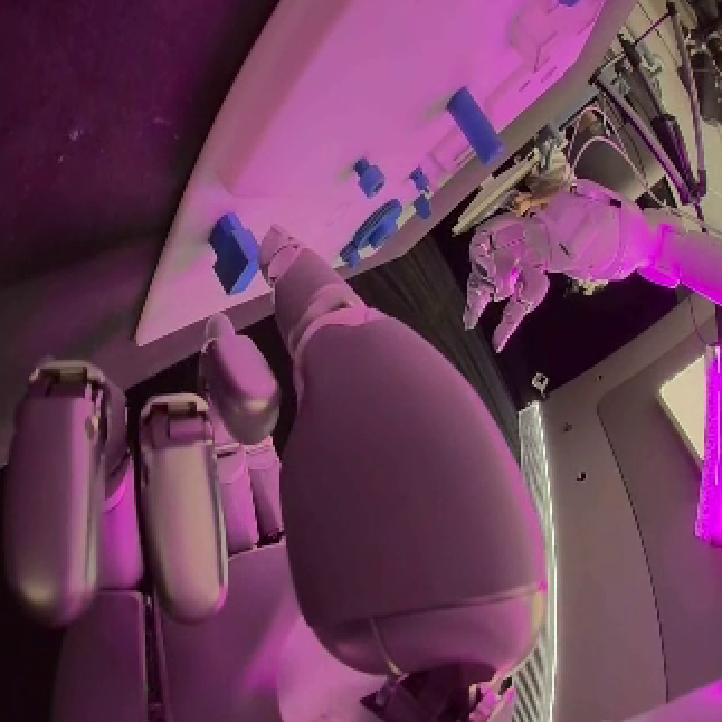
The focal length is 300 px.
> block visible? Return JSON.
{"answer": true}
